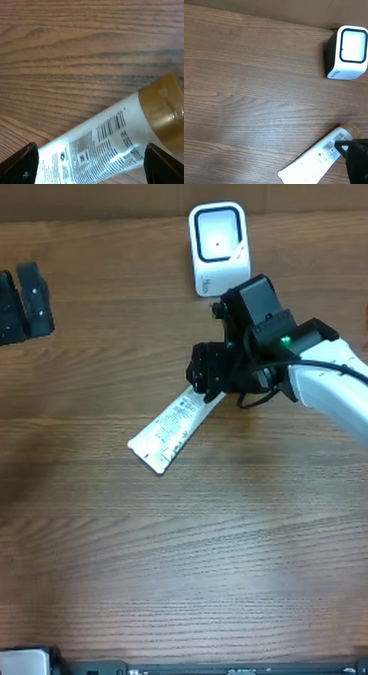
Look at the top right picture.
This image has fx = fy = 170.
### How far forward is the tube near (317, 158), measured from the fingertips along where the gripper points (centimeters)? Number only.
21

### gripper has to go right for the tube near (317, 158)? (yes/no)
Yes.

